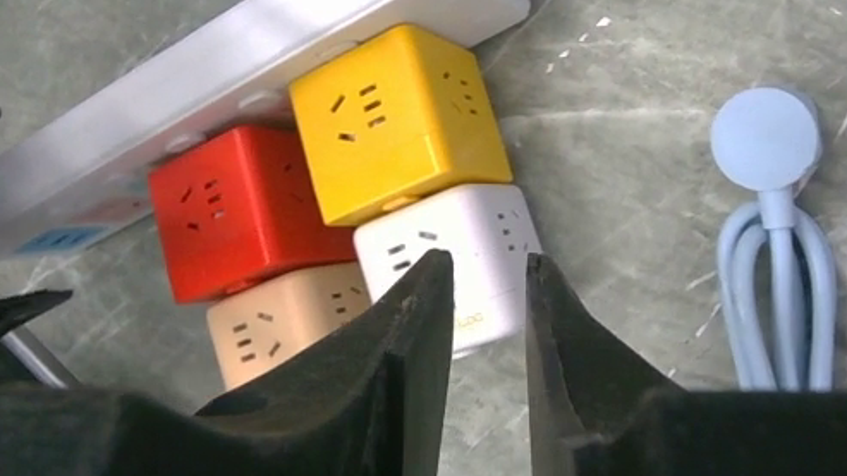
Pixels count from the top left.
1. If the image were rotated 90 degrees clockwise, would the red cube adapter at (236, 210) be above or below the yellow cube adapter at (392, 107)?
above
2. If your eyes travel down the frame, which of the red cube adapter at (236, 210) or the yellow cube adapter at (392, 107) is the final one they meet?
the red cube adapter
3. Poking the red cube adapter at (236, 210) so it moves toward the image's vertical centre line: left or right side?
left
